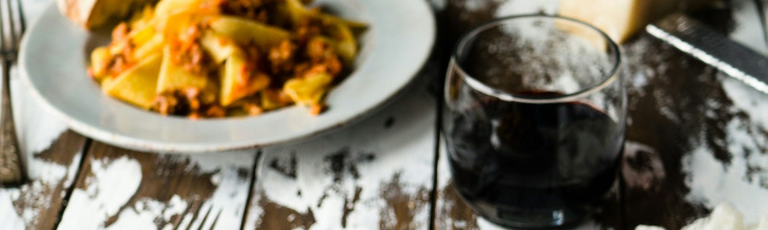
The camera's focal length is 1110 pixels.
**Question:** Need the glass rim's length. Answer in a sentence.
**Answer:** The span of the glass rim along its longest direction is 0.071 m.

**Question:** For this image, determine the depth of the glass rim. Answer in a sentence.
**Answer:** The depth of the glass rim is 0.460 m.

